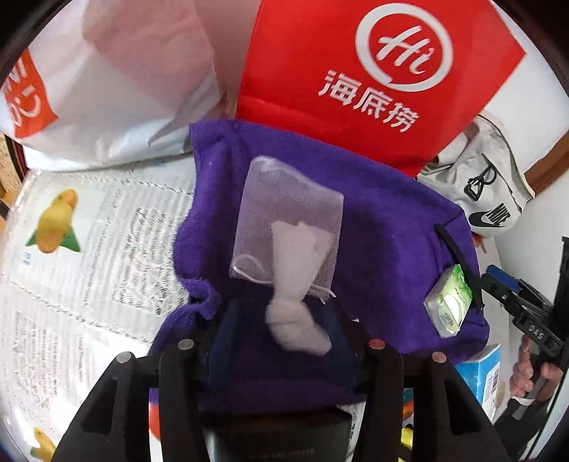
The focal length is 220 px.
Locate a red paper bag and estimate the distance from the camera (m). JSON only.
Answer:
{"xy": [373, 71], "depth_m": 0.120}

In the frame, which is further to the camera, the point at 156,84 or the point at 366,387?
the point at 156,84

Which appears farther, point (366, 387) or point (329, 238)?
point (329, 238)

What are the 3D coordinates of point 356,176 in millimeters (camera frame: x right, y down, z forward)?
(76, -71, 205)

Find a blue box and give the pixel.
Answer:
(484, 373)

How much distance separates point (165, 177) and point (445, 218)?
343 mm

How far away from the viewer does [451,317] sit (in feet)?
0.550

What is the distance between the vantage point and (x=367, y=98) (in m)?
0.147

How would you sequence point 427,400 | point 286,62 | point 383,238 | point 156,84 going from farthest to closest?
point 383,238, point 286,62, point 156,84, point 427,400

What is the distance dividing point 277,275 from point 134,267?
0.105 meters

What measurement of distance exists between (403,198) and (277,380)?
234 millimetres

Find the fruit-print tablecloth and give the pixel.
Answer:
(89, 267)

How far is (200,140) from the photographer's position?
0.470ft

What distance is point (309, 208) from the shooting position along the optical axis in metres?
0.180

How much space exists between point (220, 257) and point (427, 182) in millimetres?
306

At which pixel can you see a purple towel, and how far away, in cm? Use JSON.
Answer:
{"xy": [384, 227], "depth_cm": 21.2}

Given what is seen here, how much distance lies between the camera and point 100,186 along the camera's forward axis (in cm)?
14.2

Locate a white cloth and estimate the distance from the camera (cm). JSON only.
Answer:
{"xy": [295, 327], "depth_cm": 13.2}

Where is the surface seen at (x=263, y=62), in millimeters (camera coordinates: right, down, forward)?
(-14, -148, 128)

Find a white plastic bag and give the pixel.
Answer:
(107,89)

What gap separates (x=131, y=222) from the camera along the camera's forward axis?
0.143 metres

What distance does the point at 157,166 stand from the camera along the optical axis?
16.6 cm

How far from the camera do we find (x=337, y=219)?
18.7cm
